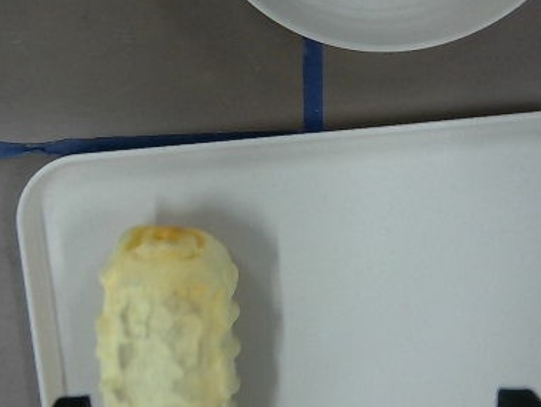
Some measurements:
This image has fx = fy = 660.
Q1. Depth of the surface at 57,234 from the viewer? [cm]
A1. 29.6cm

Q2. From this vantage point, how far off is the surface at 514,183? [cm]
A2. 30.2cm

Q3. The surface at 139,383 and the surface at 304,387: which of them is farther from the lens?
A3. The surface at 304,387

